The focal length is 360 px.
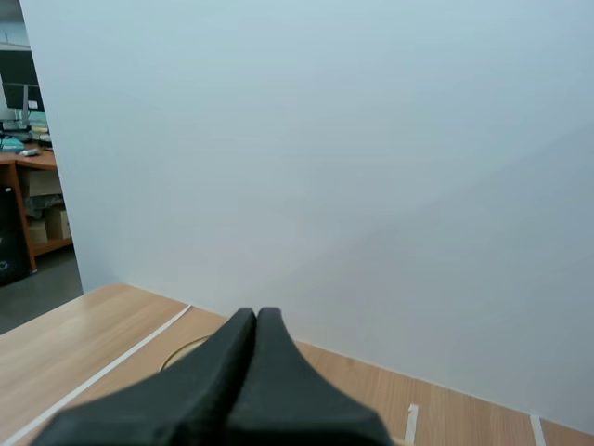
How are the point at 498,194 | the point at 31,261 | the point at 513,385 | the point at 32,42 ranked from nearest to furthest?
the point at 498,194
the point at 513,385
the point at 32,42
the point at 31,261

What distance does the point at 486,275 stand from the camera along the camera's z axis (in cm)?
48.9

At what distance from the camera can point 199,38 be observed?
1.783ft

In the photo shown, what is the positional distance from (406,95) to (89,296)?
0.714m

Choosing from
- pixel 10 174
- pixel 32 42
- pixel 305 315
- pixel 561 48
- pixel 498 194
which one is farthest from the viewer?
pixel 10 174

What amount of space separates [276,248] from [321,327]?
160 mm

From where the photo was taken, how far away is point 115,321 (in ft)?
2.205

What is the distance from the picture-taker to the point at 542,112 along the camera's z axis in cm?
40.6

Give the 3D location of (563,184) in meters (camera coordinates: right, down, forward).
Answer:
(0.309, -0.050, 0.419)

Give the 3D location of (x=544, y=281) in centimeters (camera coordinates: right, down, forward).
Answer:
(31.5, 7.1, 46.2)

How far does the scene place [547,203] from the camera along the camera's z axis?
432 mm

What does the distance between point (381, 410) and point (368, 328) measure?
0.123 metres

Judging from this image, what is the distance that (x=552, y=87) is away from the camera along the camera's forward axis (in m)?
0.396

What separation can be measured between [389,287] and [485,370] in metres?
0.186

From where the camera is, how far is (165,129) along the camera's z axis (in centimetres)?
62.2

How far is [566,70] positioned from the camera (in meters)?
0.386

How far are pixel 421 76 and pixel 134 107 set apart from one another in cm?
48.6

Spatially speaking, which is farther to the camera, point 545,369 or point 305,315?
point 305,315

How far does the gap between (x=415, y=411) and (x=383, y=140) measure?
0.387m

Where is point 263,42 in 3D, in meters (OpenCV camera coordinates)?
(-0.054, -0.261, 0.507)

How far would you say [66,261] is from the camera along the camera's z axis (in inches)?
92.50

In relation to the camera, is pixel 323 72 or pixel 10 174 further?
pixel 10 174

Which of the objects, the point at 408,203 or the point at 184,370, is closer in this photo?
the point at 184,370
